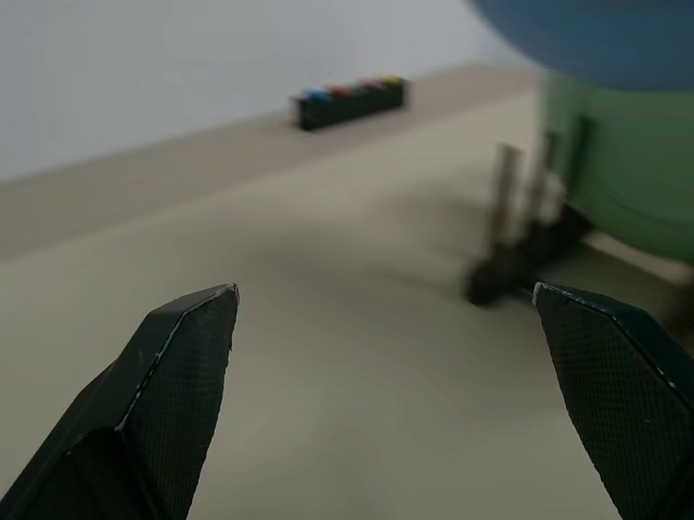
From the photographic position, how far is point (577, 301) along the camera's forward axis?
0.085 m

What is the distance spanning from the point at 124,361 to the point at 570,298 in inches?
3.29

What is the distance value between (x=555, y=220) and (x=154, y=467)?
0.314m

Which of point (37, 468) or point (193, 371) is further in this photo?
point (193, 371)

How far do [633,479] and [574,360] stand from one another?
0.078ft

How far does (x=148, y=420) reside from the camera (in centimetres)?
6.1

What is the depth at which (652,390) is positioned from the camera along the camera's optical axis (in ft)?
0.209

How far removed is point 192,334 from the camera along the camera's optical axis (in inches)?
3.00

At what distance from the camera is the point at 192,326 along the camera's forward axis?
77 millimetres

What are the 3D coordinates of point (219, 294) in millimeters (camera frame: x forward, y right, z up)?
(93, -27, -7)

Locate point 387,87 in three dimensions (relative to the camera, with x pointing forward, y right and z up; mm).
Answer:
(627, 60, 257)

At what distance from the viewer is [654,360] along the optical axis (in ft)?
0.212

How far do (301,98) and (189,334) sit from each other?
0.554m

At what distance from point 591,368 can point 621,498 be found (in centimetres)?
2.2

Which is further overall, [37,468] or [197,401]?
[197,401]

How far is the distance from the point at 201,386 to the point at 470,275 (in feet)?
0.750

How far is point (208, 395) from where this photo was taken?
0.270 ft

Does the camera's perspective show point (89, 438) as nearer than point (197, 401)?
Yes

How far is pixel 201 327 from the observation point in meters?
0.080

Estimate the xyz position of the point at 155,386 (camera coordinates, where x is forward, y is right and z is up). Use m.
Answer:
(0.063, -0.028, -0.018)

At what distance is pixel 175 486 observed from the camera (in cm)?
6.7
